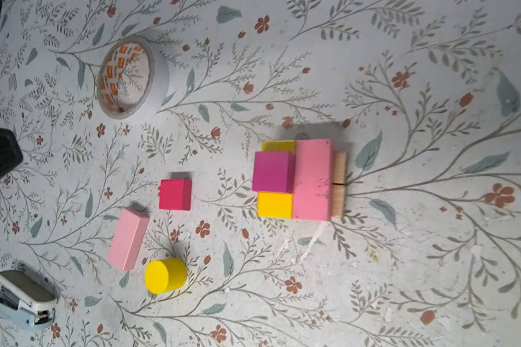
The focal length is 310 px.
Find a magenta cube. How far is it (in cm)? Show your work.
Pixel: (274, 163)
Opposite edges: (253, 171), (293, 173)
Span in pixels = sqrt((293 - 253)^2 + (173 - 171)^2) = 40 px
True span: about 3.2 cm
Depth = focal length * true span / span in pixels = 310 * 3.2 / 40 = 24.8 cm
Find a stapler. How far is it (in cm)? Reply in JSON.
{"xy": [24, 304], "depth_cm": 39.2}
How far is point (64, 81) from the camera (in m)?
0.441
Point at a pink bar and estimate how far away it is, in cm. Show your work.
Pixel: (132, 221)
Opposite edges: (118, 267), (137, 211)
Span in pixels = sqrt((137 - 118)^2 + (267 - 211)^2) = 59 px
True span: about 6.2 cm
Depth = focal length * true span / span in pixels = 310 * 6.2 / 59 = 32.6 cm
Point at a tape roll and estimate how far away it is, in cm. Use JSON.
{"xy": [132, 77], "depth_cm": 38.4}
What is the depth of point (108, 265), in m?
0.372
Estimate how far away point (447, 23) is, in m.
0.238
